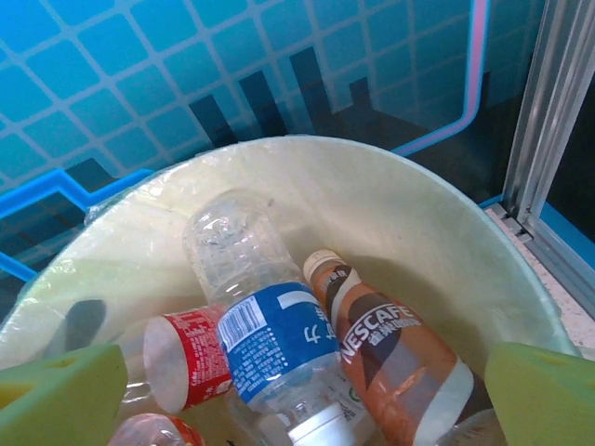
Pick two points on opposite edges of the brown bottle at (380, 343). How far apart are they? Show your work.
Real size: about 5.2 cm
Endpoints: (344, 371), (417, 315)
Size in pixels = sqrt((417 - 344)^2 + (371 - 315)^2) = 92 px
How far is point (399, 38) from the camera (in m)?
0.289
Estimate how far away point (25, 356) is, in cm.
19.8
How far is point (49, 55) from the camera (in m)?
0.230
